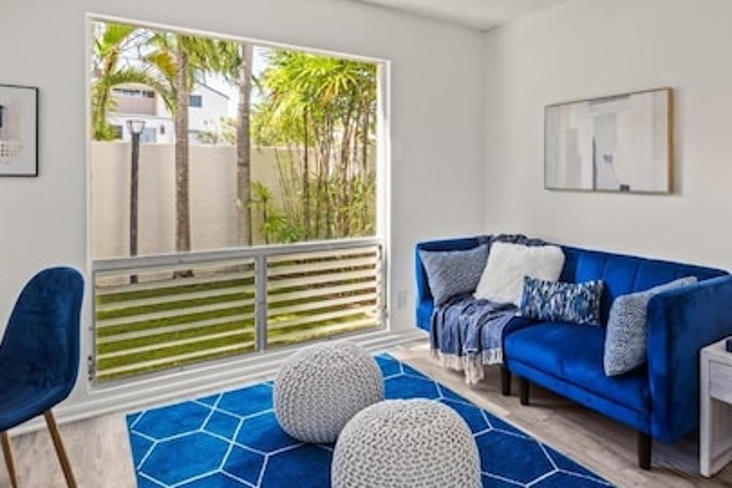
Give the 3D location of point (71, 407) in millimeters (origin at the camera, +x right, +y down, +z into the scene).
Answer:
(-1561, 865, 3100)

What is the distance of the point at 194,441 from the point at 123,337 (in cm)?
89

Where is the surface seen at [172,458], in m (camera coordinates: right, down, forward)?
(-0.87, 0.97, 2.62)

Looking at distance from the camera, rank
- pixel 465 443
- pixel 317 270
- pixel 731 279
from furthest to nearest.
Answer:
pixel 317 270 > pixel 731 279 > pixel 465 443

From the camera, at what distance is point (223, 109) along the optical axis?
3618 millimetres

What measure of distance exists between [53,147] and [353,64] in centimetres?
205

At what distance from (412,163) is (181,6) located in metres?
1.90

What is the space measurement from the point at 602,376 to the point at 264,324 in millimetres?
2211

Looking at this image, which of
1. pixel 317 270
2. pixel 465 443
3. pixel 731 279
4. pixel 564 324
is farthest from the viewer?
pixel 317 270

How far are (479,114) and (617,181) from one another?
1480 millimetres

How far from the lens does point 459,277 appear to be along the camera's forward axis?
11.7ft

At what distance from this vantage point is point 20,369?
7.59 feet

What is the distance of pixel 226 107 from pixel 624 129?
259 centimetres

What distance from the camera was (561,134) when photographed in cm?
367

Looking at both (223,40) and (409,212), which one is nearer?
(223,40)

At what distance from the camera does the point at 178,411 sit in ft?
10.3

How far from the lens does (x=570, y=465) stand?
239 cm

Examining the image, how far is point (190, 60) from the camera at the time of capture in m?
3.47

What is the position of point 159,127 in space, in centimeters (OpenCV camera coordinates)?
(-126, -73, 342)

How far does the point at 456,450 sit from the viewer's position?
74.5 inches

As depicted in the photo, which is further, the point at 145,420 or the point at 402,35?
the point at 402,35

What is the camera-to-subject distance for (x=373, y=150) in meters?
4.16
